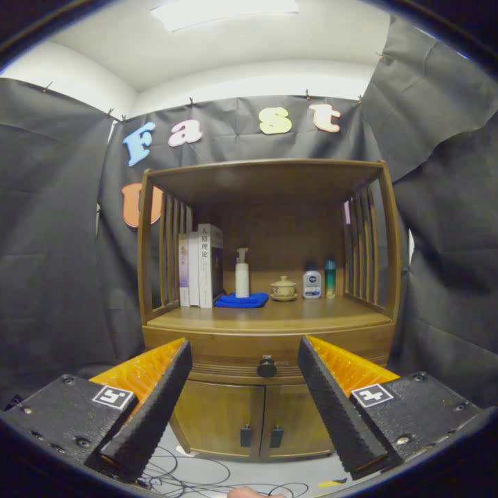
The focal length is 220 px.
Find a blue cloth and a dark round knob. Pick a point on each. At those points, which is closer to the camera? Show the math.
Blue cloth: pixel (229, 301), depth ~ 62.3 cm
Dark round knob: pixel (265, 371), depth ~ 36.3 cm
Depths: 36.3 < 62.3
Answer: dark round knob
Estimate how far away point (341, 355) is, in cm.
11.0
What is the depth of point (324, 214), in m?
0.746
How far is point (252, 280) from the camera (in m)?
0.762
